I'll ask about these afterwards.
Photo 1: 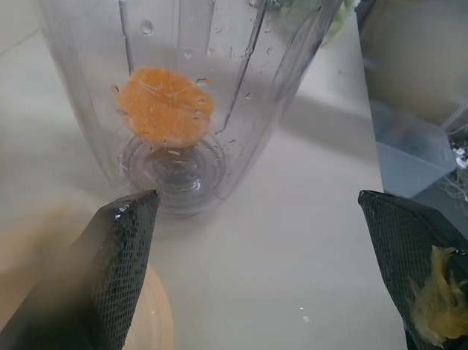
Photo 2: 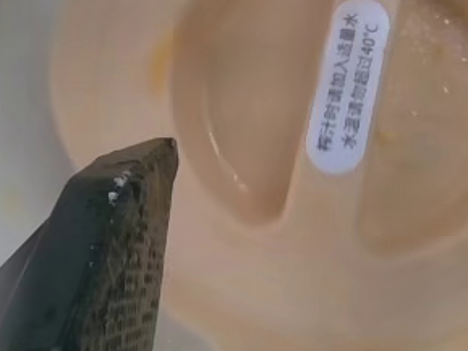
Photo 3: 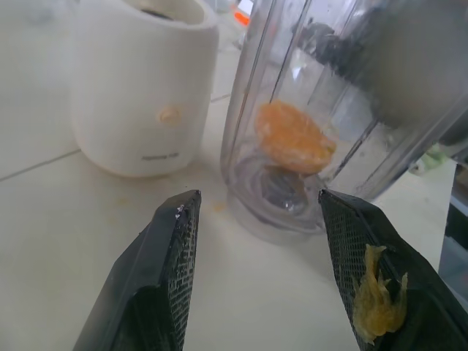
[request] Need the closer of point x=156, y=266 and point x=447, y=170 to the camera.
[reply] Point x=156, y=266
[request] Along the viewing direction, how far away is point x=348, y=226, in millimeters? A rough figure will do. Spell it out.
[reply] Eighty millimetres
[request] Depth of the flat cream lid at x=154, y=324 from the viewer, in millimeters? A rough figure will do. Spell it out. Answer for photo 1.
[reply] One hundred forty-seven millimetres
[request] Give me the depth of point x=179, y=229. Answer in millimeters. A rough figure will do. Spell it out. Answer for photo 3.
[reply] Seventy-one millimetres
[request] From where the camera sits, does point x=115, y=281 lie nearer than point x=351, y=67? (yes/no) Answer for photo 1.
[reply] Yes
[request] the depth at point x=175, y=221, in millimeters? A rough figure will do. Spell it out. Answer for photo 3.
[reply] Seventy-two millimetres
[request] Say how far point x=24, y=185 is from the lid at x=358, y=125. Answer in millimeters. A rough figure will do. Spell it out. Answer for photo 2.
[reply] Seventy-seven millimetres
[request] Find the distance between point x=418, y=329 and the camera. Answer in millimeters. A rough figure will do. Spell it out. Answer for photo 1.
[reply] Sixty-eight millimetres
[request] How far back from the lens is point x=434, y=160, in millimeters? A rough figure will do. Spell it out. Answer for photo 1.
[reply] Nine hundred twenty millimetres
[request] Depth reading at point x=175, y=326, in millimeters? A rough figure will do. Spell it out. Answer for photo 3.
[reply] Sixty-seven millimetres
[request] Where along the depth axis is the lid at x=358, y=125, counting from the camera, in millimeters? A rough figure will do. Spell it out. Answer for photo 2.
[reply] One hundred thirty-two millimetres
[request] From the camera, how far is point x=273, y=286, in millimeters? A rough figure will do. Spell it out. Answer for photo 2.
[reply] One hundred thirty-four millimetres
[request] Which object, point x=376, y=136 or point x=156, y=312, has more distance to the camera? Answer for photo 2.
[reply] Point x=376, y=136
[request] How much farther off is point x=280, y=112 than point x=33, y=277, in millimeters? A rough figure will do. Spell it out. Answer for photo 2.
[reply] Seventy-five millimetres
